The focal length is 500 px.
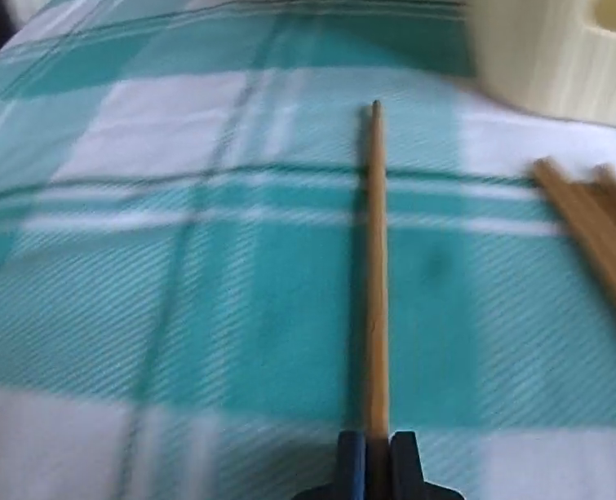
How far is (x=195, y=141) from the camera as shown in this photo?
212mm

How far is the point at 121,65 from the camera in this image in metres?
0.27

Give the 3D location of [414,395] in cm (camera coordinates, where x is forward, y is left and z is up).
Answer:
(13.0, -2.8, -3.9)

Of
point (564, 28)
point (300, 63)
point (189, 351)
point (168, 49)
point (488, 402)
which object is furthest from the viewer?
point (168, 49)

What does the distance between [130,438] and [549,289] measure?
0.14 metres

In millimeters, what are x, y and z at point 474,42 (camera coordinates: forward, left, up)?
(240, -83, 112)

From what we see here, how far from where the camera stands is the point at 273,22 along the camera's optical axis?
0.921 feet

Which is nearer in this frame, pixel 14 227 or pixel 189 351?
pixel 189 351

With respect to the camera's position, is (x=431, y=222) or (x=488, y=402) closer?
(x=488, y=402)

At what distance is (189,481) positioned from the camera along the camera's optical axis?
12.1 centimetres

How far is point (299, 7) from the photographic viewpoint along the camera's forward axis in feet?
0.96

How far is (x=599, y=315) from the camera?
0.14 meters

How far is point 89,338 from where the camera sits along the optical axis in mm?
154

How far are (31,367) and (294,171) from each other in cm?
11.9

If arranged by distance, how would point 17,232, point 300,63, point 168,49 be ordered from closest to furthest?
point 17,232 → point 300,63 → point 168,49

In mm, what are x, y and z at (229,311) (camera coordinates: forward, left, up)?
(154, 24, -19)

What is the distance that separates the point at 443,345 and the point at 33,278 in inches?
5.94

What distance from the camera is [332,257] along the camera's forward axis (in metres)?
0.16

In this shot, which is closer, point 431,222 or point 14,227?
point 431,222

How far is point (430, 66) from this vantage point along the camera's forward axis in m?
0.23

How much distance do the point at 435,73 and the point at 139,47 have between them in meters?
0.18

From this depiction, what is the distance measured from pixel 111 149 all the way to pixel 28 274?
71 mm

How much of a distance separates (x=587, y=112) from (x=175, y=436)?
20.7 cm
